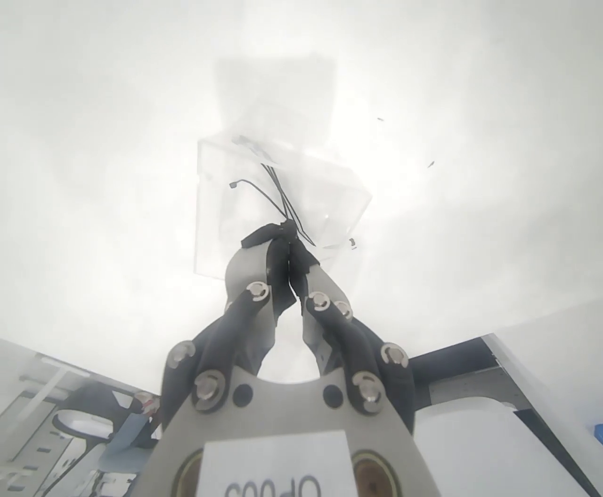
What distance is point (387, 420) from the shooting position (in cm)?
5.5

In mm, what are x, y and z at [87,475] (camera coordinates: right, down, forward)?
(-1858, 2105, 1929)

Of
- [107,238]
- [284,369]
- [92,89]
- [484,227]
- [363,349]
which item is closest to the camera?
[363,349]

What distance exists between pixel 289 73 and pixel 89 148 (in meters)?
0.15

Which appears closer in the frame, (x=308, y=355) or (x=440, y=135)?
(x=440, y=135)

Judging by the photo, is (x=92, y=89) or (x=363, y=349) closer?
(x=363, y=349)

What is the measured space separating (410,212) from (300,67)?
0.406 ft

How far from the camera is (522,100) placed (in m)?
0.12

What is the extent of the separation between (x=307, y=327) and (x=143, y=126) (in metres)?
0.16

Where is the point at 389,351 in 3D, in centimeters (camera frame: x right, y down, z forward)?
(3.6, 3.7, 7.5)

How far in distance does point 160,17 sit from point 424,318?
1.050ft

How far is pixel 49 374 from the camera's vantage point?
1947 mm

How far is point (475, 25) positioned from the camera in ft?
0.34

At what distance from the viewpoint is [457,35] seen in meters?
0.11

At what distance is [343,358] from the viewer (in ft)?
0.23

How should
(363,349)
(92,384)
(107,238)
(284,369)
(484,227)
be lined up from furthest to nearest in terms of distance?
(92,384) → (284,369) → (107,238) → (484,227) → (363,349)

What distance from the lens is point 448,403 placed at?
300mm

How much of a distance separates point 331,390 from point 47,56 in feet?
0.73

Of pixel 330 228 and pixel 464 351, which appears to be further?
pixel 464 351

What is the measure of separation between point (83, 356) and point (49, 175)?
319 millimetres

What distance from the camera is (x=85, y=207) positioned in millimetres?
178

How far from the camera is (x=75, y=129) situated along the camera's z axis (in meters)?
0.14

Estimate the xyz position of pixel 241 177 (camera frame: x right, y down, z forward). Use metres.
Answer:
(-0.036, -0.051, 0.154)
